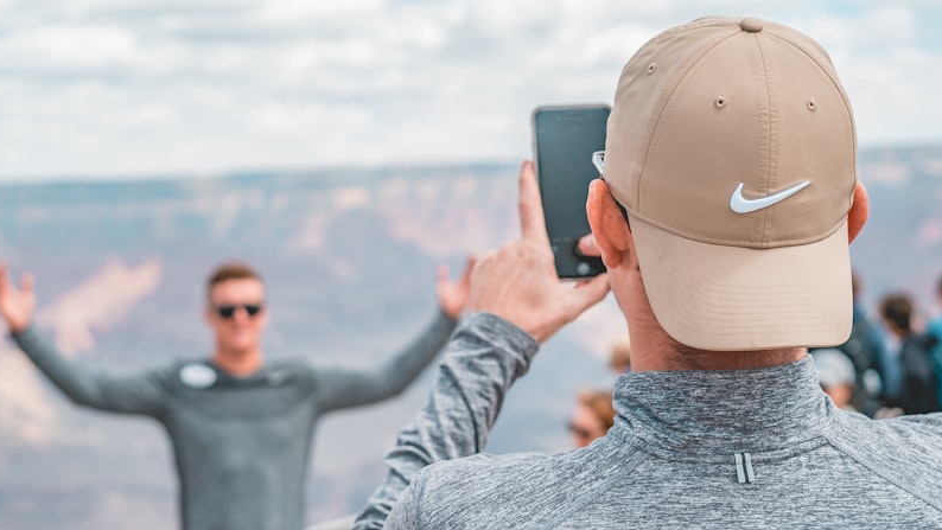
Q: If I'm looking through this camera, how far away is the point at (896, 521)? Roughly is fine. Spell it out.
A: one hundred eighteen centimetres
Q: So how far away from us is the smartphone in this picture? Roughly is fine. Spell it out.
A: one hundred forty-seven centimetres
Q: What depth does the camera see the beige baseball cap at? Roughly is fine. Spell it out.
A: one hundred nineteen centimetres
